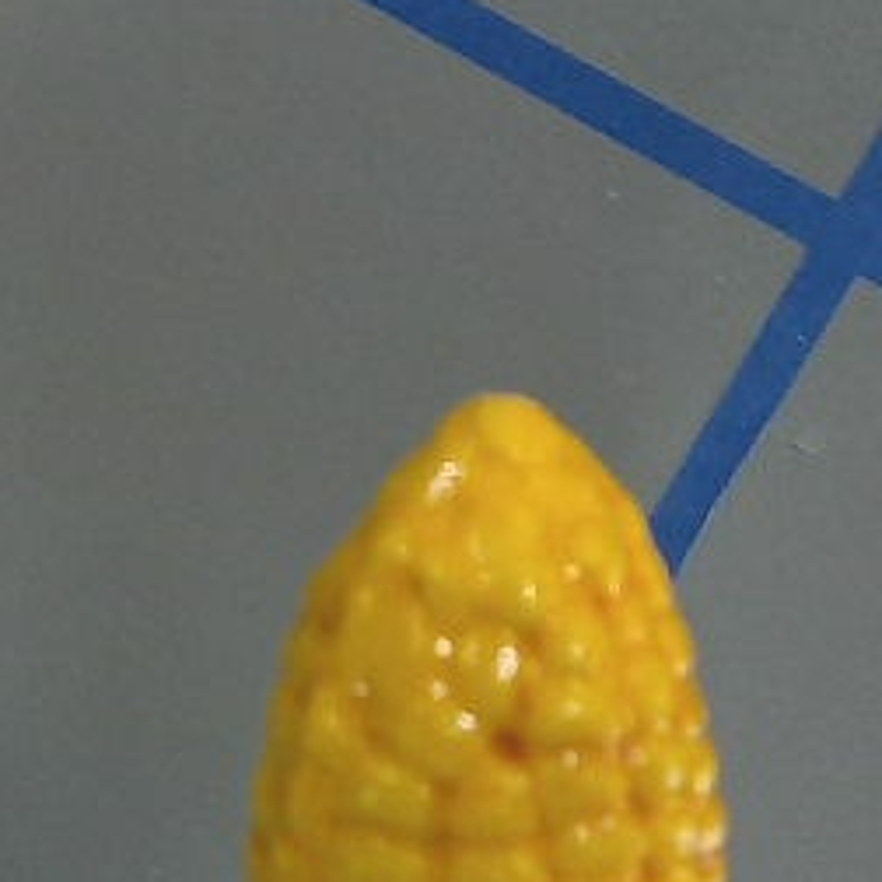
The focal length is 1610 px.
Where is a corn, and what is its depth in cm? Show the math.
Pixel: (488, 817)
Edges: (267, 742), (708, 742)
Apparent span = 708 - 267 = 441 px
Real span ~ 5.2 cm
Distance = focal length * real span / apparent span = 1610 * 5.2 / 441 = 19.0 cm
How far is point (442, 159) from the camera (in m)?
0.309
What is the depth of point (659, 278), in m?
0.306
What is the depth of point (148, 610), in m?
0.322
